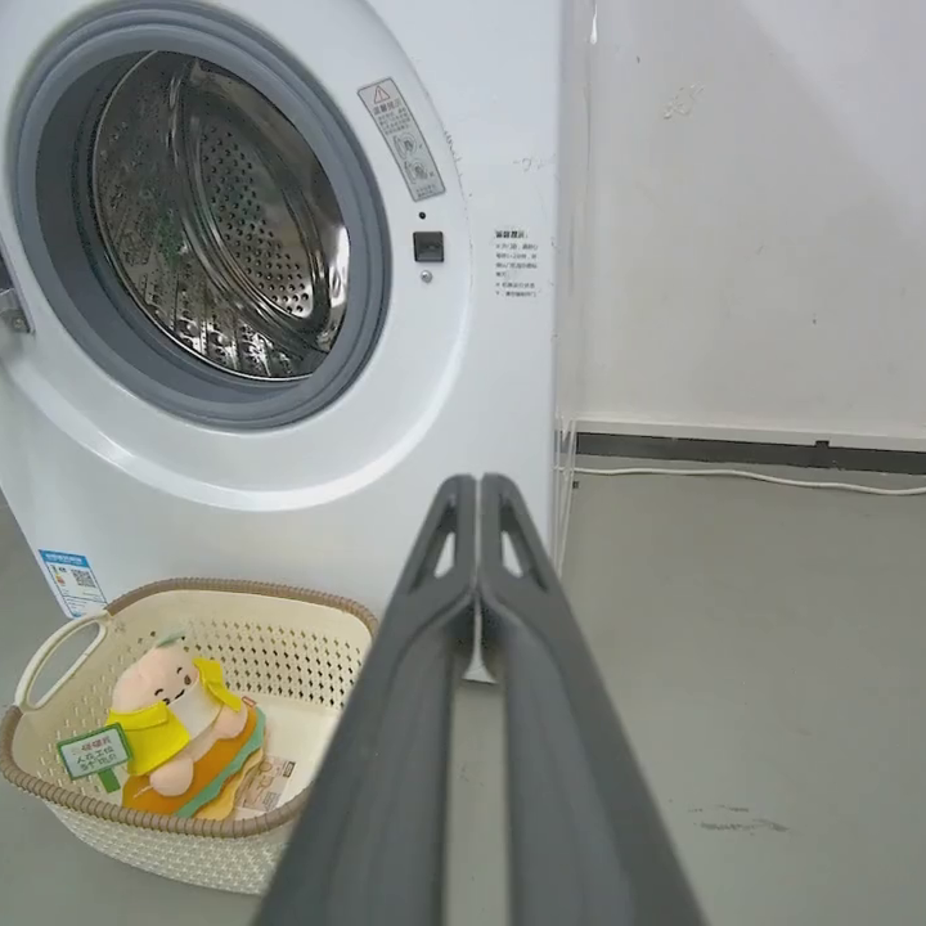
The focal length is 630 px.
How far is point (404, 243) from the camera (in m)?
0.467
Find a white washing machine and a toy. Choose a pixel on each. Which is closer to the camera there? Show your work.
White washing machine: pixel (206, 214), depth ≈ 75.6 cm
Toy: pixel (194, 728), depth ≈ 54.7 cm
Compare the depths: 54.7 < 75.6
Closer: toy
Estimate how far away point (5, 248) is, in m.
0.550
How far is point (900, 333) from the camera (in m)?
0.894
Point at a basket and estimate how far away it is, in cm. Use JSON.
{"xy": [287, 634], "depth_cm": 64.9}
